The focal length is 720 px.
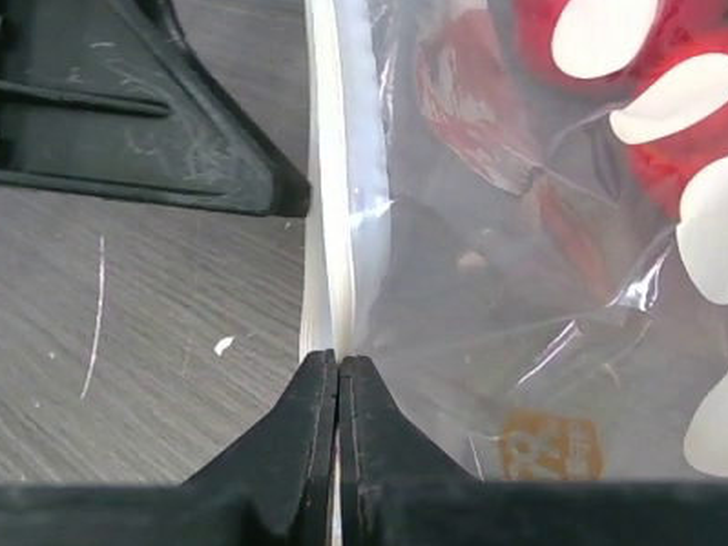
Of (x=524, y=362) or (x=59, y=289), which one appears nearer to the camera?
(x=524, y=362)

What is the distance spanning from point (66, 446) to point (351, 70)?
22.3 centimetres

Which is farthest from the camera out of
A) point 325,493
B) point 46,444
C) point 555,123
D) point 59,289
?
point 59,289

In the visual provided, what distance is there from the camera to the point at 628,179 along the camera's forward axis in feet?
0.684

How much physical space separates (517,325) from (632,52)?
0.085m

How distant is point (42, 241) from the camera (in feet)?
1.173

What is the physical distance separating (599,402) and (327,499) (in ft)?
0.520

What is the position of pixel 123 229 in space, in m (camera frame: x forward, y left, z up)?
(0.340, 0.115, 0.021)

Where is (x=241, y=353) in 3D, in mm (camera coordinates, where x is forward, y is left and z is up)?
(289, 50, -33)

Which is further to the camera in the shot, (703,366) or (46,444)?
(46,444)

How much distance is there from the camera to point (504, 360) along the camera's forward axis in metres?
0.223

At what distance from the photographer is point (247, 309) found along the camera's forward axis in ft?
0.972

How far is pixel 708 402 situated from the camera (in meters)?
0.216

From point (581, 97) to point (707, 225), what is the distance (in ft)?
0.162

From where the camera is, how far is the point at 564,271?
0.222 m

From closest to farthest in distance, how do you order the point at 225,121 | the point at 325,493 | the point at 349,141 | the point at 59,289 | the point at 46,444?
1. the point at 325,493
2. the point at 349,141
3. the point at 225,121
4. the point at 46,444
5. the point at 59,289

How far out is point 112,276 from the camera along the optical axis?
1.088 ft

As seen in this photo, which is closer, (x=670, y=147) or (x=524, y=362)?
(x=670, y=147)

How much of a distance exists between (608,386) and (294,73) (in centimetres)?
20.3

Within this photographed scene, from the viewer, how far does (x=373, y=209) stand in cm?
14.2

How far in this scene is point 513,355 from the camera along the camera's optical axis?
224mm

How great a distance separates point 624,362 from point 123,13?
0.175 meters

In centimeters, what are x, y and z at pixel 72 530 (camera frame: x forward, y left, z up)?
(3.3, 1.4, -1.2)
